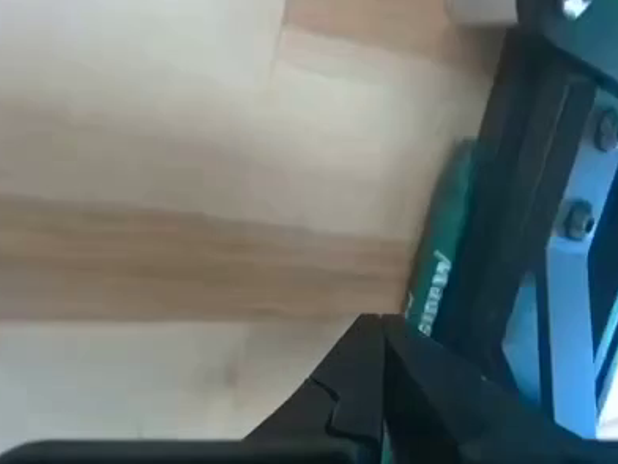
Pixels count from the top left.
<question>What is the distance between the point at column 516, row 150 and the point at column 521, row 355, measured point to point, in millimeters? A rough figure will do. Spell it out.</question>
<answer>forty-six millimetres</answer>
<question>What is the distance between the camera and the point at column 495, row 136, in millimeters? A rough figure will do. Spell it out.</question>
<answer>one hundred eighteen millimetres</answer>
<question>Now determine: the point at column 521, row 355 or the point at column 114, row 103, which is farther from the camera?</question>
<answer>the point at column 521, row 355</answer>
